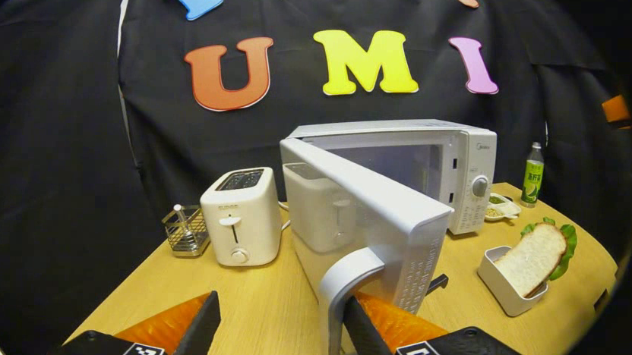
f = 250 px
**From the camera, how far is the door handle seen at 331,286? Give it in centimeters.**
12.5

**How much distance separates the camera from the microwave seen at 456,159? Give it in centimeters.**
43.7

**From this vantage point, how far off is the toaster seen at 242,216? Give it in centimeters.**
38.8

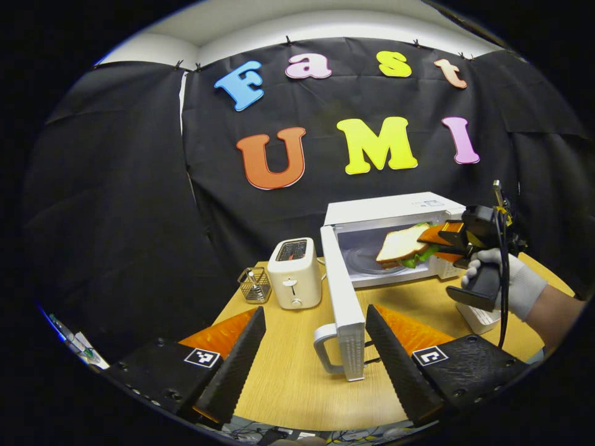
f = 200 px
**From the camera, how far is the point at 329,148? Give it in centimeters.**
81.8

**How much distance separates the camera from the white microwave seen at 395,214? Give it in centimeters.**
47.4

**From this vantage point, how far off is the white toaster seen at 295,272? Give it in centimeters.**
47.9

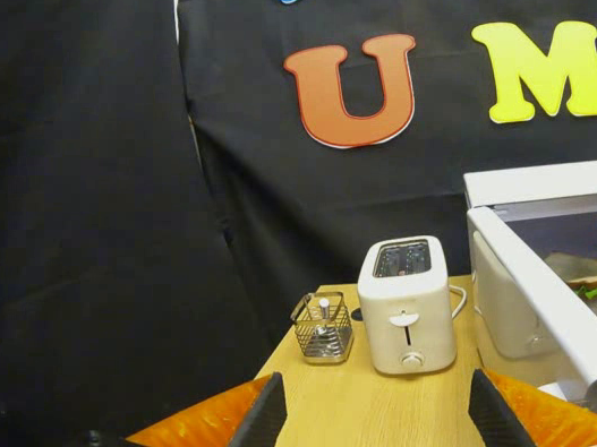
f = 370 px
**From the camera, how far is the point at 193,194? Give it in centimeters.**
87.6

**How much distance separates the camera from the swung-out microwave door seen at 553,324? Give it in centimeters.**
16.0

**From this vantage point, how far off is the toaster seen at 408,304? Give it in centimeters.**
42.0

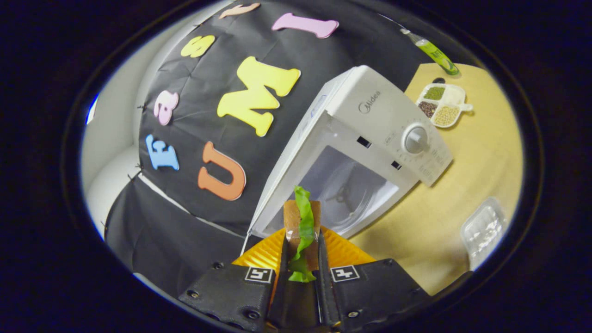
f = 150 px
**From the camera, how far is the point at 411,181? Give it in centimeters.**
20.7

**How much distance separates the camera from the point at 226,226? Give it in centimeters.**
82.2

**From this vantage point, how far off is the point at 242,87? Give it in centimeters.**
52.2

